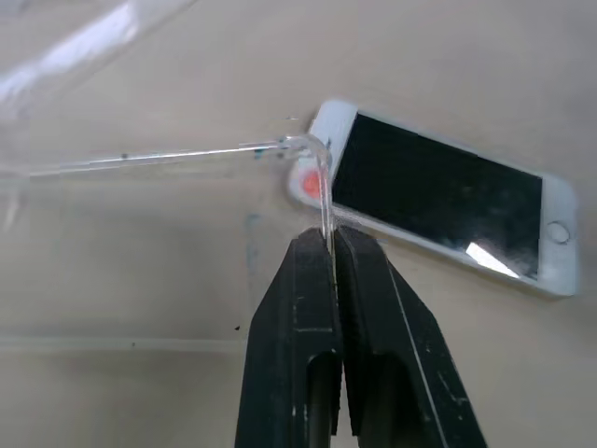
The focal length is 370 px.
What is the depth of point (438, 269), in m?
0.141
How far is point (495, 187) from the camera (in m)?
0.159
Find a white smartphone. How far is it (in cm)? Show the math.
Pixel: (502, 218)
Edge pixels: (331, 156), (575, 243)
Size in the image = √((575 - 331)² + (243 - 156)²) = 259 px
Real size ≈ 10.8 cm
Depth = focal length · real size / size in the image = 370 · 10.8 / 259 = 15.4 cm
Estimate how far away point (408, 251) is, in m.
0.142
